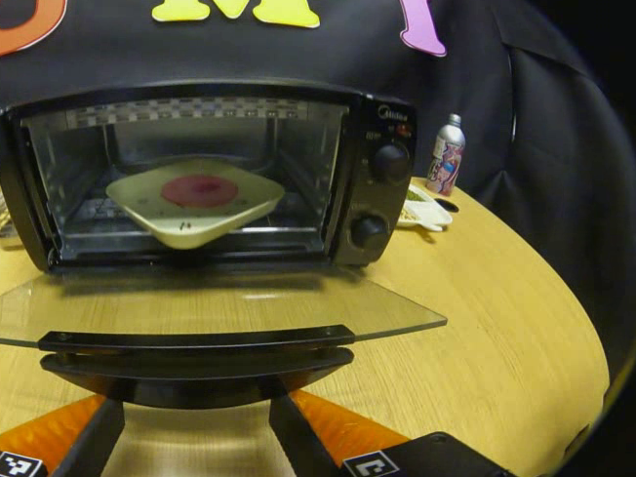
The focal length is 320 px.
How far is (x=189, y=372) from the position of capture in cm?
8.8

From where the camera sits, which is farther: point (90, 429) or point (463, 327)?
point (463, 327)

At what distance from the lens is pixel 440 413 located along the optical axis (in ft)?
0.628

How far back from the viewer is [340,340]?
4.53 inches

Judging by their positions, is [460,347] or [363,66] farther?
[363,66]

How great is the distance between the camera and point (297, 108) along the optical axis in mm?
208

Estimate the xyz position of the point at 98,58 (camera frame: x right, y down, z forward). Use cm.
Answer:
(-33.6, -38.4, 36.2)

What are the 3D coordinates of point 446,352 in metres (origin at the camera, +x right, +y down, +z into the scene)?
(0.123, 0.105, 0.245)

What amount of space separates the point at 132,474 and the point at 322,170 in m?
0.284

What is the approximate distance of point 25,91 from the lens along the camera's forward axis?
0.314m

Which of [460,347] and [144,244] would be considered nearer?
[144,244]

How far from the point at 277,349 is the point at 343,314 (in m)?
0.158

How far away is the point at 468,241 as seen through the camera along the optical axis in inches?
17.25

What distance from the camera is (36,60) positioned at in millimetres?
299

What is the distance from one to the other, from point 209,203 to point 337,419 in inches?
8.53

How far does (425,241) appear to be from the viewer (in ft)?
1.316

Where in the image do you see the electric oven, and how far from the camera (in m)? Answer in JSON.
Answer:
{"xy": [204, 175], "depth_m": 0.299}

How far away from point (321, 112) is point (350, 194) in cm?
7.4

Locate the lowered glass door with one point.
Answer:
(190,310)
